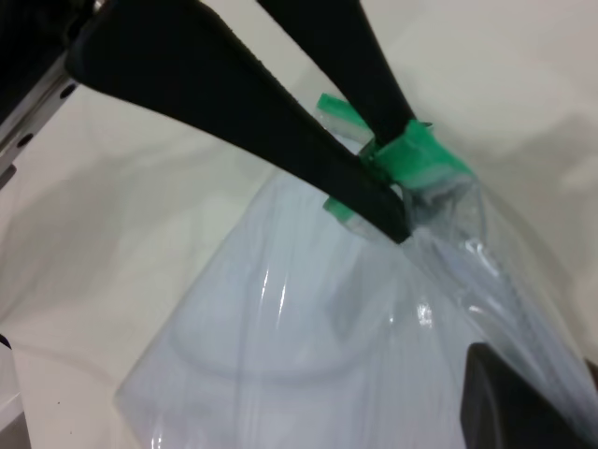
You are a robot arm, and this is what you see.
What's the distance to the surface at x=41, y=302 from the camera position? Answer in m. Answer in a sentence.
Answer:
The distance between the lens and the surface at x=41, y=302 is 0.436 metres.
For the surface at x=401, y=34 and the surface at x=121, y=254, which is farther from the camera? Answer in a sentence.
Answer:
Of the surface at x=401, y=34 and the surface at x=121, y=254, the one sitting further away is the surface at x=121, y=254.
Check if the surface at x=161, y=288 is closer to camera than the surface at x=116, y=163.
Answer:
Yes.
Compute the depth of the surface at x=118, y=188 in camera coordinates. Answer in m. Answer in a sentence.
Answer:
The distance between the lens and the surface at x=118, y=188 is 0.437 metres.
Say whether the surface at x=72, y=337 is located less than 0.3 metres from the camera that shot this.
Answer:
No.
